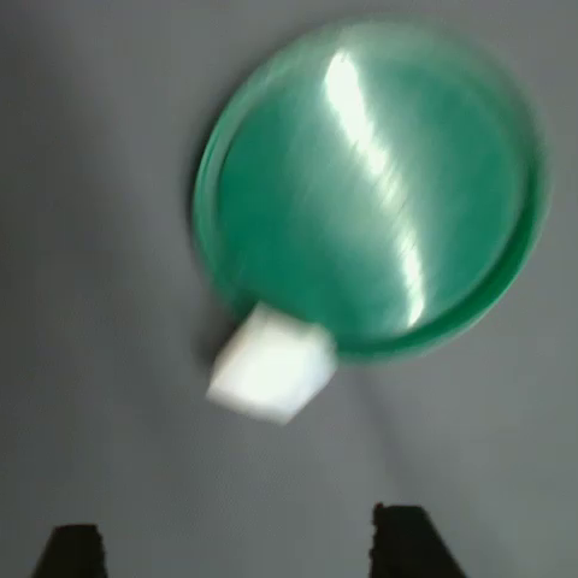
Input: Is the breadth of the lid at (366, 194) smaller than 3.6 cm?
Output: no
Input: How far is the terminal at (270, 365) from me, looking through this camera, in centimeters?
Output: 18
